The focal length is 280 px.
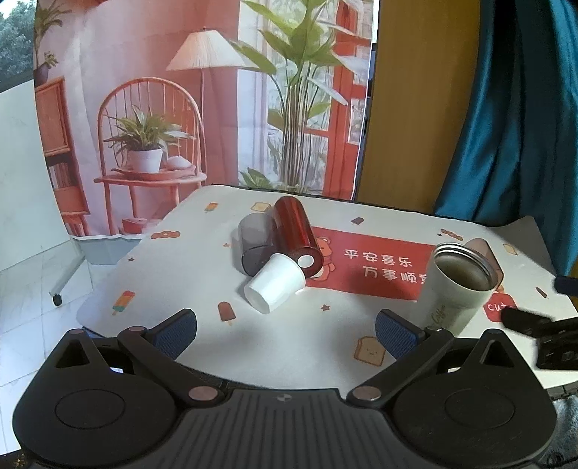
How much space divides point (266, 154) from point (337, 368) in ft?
2.316

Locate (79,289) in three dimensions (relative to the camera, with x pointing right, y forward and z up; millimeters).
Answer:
(-983, 1011, -247)

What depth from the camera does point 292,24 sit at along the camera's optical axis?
24.75 inches

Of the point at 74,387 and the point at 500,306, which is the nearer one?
the point at 74,387

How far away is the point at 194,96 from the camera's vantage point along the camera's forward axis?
2.446 ft

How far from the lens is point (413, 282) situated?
0.447m

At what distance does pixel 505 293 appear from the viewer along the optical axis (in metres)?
0.418

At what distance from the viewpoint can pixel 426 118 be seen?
24.89 inches

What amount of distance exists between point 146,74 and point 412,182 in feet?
2.884

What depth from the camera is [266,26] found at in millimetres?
632

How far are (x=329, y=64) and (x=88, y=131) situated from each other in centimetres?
85.5

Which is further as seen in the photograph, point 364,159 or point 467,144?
point 364,159

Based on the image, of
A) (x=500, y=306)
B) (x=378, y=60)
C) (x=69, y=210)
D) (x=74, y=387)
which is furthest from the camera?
(x=69, y=210)

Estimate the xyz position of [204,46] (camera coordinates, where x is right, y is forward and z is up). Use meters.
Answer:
(-0.247, 0.654, 0.560)

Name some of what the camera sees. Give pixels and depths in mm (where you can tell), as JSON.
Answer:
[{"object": "cream tumbler", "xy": [459, 288], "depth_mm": 240}, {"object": "white paper cup", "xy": [276, 282], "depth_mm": 364}, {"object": "table", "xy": [200, 336]}, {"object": "teal curtain", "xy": [521, 105]}, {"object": "grey translucent cup", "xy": [254, 238], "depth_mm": 432}, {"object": "red metallic cup", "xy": [296, 233], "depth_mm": 462}]

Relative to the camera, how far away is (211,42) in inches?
25.54

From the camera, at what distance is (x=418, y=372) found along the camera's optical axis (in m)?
0.066

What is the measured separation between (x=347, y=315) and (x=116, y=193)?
96.7 cm
